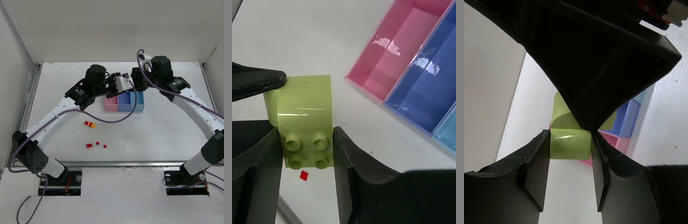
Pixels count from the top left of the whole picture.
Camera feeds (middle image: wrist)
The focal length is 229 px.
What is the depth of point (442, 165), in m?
0.334
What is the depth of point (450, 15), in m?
0.299
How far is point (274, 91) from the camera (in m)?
0.141
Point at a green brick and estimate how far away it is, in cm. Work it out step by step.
Location: (304, 107)
Edge pixels: (296, 76), (300, 169)
Apparent size = √((300 - 296)² + (169 - 76)²) = 93 px
True size ≈ 5.9 cm
Depth = focal length · true size / apparent size = 229 · 5.9 / 93 = 14.5 cm
